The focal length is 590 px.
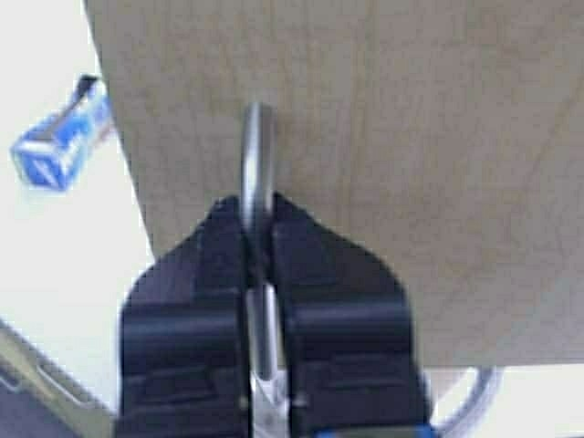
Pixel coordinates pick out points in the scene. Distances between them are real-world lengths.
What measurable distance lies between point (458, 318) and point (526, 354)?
3.49 inches

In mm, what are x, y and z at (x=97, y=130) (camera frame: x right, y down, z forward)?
(-268, -91, 716)

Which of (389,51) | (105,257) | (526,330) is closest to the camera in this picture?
(389,51)

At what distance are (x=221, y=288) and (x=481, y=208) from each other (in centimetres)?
14.2

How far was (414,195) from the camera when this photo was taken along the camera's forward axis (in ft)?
0.846

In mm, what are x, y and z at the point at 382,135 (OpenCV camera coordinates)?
(25, -27, 227)

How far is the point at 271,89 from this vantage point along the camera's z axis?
207mm

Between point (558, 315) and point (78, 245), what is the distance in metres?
0.491

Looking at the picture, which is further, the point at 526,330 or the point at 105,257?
the point at 105,257

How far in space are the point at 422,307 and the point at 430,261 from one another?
54 mm

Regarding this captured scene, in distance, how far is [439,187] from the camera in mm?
253

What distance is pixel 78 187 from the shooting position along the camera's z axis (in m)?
0.690

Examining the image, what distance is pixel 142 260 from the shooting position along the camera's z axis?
0.627m

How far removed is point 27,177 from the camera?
677 millimetres

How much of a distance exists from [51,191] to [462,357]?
50.6cm

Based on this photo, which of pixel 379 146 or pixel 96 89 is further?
pixel 96 89

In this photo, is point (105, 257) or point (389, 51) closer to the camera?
point (389, 51)

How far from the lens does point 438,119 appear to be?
0.723ft

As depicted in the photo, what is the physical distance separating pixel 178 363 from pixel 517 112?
0.494ft

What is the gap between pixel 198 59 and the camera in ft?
0.643

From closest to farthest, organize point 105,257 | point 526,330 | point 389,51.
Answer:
1. point 389,51
2. point 526,330
3. point 105,257

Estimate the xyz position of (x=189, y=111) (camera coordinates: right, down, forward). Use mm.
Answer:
(-47, -34, 215)

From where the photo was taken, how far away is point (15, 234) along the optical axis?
0.639 metres
